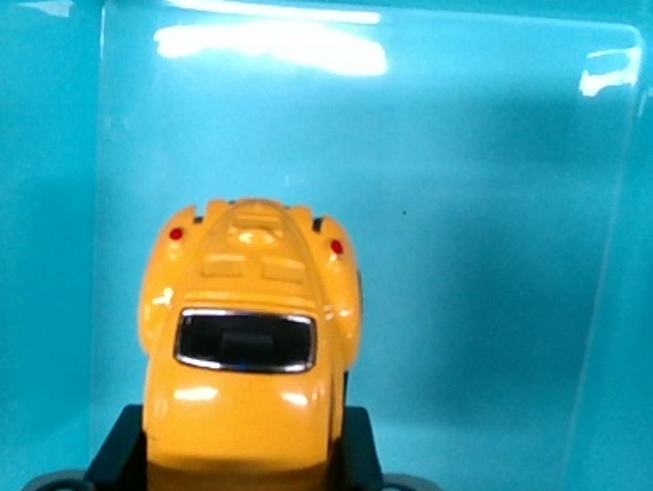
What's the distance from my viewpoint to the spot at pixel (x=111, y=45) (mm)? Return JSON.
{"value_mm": 275}
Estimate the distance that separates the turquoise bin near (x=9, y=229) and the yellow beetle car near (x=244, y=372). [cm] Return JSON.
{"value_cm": 14.7}
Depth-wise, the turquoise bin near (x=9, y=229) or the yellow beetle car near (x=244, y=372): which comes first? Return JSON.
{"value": "yellow beetle car"}
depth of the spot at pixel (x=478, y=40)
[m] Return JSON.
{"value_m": 0.262}
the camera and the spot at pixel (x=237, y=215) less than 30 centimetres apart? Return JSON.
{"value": true}
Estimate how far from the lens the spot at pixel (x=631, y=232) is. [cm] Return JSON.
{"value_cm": 26.2}
